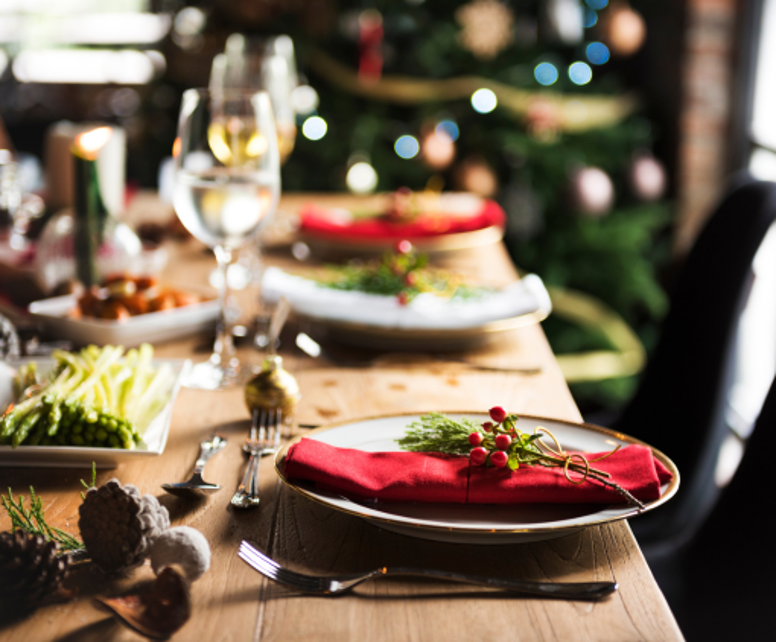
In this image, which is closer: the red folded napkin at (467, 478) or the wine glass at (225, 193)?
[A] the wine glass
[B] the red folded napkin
[B]
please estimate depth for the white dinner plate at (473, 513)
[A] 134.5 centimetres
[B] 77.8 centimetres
[B]
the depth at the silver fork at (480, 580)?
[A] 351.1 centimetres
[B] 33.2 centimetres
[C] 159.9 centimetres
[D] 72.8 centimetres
[D]
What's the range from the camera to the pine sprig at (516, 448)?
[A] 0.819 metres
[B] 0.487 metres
[A]
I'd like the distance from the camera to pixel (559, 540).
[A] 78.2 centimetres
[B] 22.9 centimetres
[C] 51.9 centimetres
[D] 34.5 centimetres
[A]
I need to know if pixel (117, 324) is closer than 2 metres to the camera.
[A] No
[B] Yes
[B]
